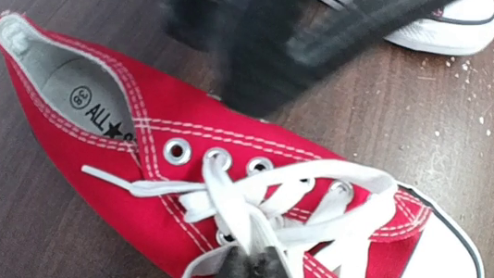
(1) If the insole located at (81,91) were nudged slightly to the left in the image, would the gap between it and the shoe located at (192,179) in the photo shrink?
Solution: No
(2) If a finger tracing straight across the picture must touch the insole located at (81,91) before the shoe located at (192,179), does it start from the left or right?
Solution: Left
